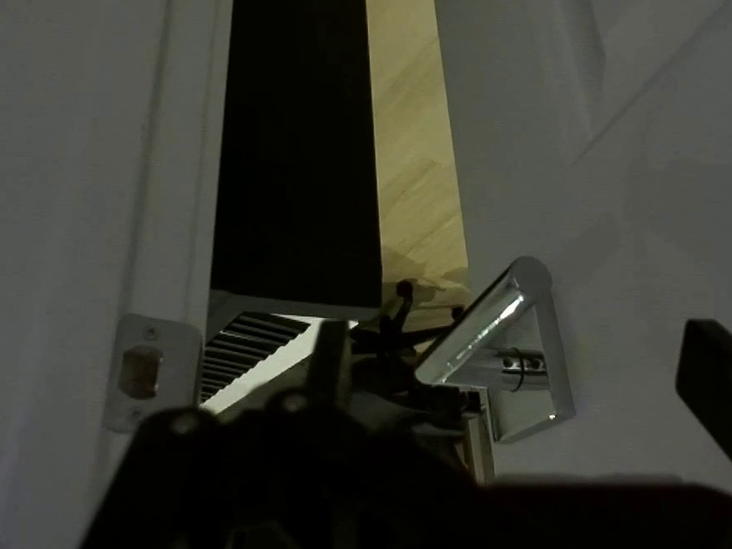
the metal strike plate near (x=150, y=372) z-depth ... 304 mm
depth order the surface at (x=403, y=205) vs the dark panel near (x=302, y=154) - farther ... the surface at (x=403, y=205)
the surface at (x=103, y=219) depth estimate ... 318 mm
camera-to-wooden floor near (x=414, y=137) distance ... 1704 mm
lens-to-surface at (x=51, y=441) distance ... 267 mm
